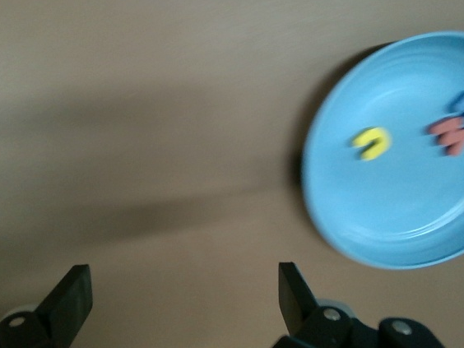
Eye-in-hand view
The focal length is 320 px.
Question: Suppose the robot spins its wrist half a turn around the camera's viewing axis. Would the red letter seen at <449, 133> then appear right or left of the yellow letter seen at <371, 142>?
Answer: Left

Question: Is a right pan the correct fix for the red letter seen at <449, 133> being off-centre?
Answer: Yes

